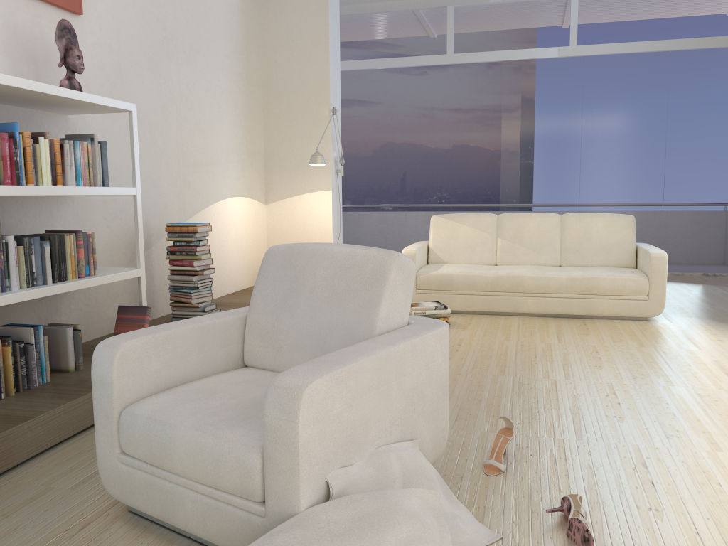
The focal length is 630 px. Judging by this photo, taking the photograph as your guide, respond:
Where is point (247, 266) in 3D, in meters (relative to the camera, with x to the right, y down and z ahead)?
(-1.12, -0.06, 6.06)

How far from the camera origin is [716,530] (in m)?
1.95

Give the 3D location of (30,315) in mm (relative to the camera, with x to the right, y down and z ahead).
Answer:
(-1813, 230, 3424)

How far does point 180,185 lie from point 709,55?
646 centimetres

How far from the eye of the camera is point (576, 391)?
3328 mm

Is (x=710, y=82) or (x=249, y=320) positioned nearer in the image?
(x=249, y=320)

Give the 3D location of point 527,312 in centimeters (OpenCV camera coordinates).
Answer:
(139, 33, 534)

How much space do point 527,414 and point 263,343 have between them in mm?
1356

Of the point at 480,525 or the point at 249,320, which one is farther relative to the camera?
the point at 249,320

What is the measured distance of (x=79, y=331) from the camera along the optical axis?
126 inches

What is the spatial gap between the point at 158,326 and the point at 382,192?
453 inches

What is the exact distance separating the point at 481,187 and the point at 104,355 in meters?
13.3

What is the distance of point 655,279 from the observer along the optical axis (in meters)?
5.05

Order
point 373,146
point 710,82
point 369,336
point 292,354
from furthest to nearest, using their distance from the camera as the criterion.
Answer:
point 373,146
point 710,82
point 292,354
point 369,336

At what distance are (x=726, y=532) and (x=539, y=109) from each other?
272 inches

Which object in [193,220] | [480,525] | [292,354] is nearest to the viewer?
[480,525]

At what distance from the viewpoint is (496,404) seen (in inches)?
123

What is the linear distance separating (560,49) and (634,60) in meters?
0.89

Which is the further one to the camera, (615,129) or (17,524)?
(615,129)

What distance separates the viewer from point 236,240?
5809mm

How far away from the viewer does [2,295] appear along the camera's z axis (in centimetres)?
268

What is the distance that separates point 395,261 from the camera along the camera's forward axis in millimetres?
2194

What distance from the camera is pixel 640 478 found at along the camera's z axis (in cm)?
231
